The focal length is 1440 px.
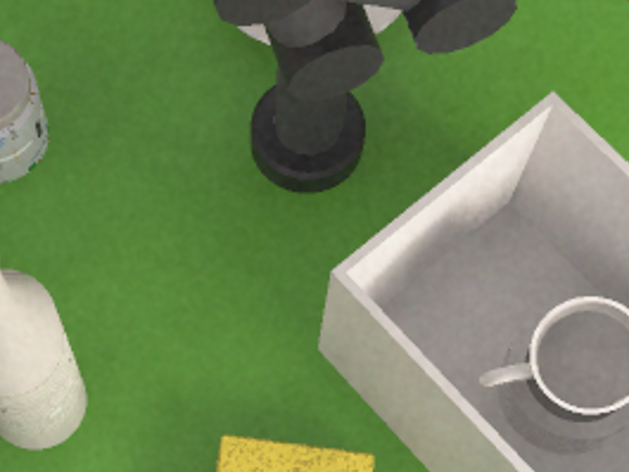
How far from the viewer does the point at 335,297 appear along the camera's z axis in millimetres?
974

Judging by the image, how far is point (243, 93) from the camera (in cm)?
117.9

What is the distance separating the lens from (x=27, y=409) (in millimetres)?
956

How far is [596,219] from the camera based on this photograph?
1053 mm

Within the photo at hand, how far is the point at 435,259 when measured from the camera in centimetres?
112.1
